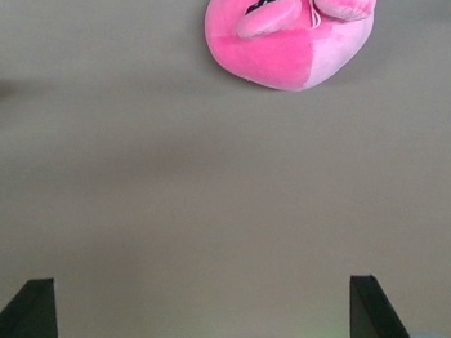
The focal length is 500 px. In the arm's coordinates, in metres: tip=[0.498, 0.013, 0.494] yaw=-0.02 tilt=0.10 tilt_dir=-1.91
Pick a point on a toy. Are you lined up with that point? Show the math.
Toy: at (289, 19)
Going straight down, the gripper lands at: (235, 69)
Gap right in the picture ≈ 0.055 m
Gap up in the picture ≈ 0.071 m
Picture right, in the arm's axes = (cos(yaw), sin(yaw)) = (cos(-0.02), sin(-0.02)) = (1.000, -0.020)
Picture up, in the arm's axes = (-sin(yaw), cos(yaw)) = (0.020, 1.000)
Move = gap right * picture right + gap up * picture up = 0.055 * (1.000, -0.020) + 0.071 * (0.020, 1.000) = (0.056, 0.070) m
New position = tip + move = (0.498, 0.013) + (0.056, 0.070) = (0.554, 0.083) m
Length of the move = sqrt(0.056^2 + 0.070^2) = 0.090 m
Lined up (within 0.02 m)? 0.090 >= 0.02, so no
